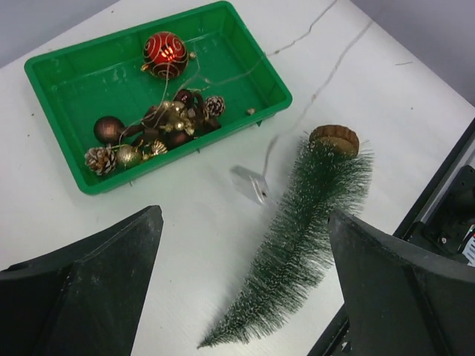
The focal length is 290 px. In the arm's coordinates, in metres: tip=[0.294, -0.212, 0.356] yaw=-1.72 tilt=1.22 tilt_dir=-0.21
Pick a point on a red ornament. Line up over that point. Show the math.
Red ornament: pixel (165, 53)
Where the gripper would land: (211, 261)
Gap right in the image: about -0.094 m
Gap up in the image: about 0.329 m
Image right, in the arm's axes = (cos(yaw), sin(yaw)) = (cos(-1.72), sin(-1.72)) = (-0.149, -0.989)
Image up, in the arm's axes = (-sin(yaw), cos(yaw)) = (0.989, -0.149)
Move = gap right * image right + gap up * image up = -0.094 * (-0.149, -0.989) + 0.329 * (0.989, -0.149) = (0.339, 0.044) m
New position = tip + move = (0.294, -0.212) + (0.339, 0.044) = (0.633, -0.168) m
Length of the move = sqrt(0.339^2 + 0.044^2) = 0.342 m
Already lined up (within 0.02 m)? 0.342 >= 0.02, so no
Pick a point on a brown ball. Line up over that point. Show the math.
Brown ball: pixel (107, 127)
Where the gripper would land: (211, 261)
Gap right in the image: about -0.174 m
Gap up in the image: about 0.197 m
Image right, in the arm's axes = (cos(yaw), sin(yaw)) = (cos(-1.72), sin(-1.72)) = (-0.149, -0.989)
Image up, in the arm's axes = (-sin(yaw), cos(yaw)) = (0.989, -0.149)
Move = gap right * image right + gap up * image up = -0.174 * (-0.149, -0.989) + 0.197 * (0.989, -0.149) = (0.221, 0.143) m
New position = tip + move = (0.294, -0.212) + (0.221, 0.143) = (0.515, -0.069) m
Length of the move = sqrt(0.221^2 + 0.143^2) = 0.263 m
Already lined up (within 0.02 m)? 0.263 >= 0.02, so no
